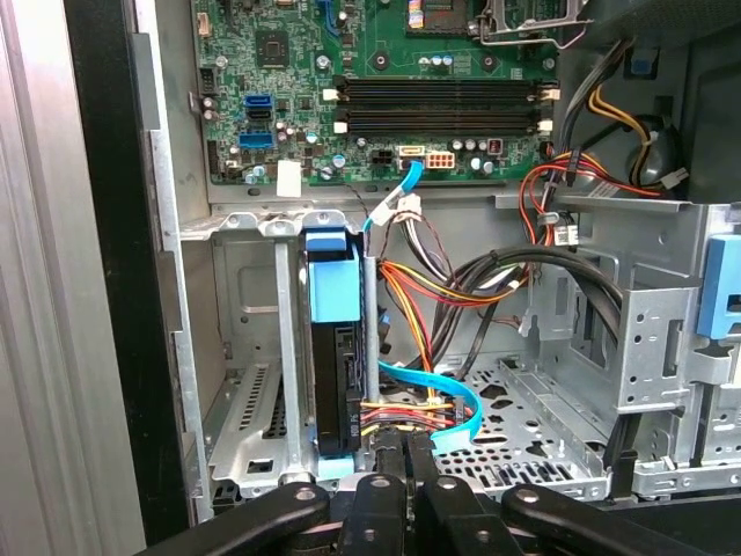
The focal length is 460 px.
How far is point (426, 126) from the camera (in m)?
0.316
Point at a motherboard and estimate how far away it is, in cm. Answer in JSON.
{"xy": [351, 89], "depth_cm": 30.4}
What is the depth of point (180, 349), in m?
0.184
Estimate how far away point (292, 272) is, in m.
0.199
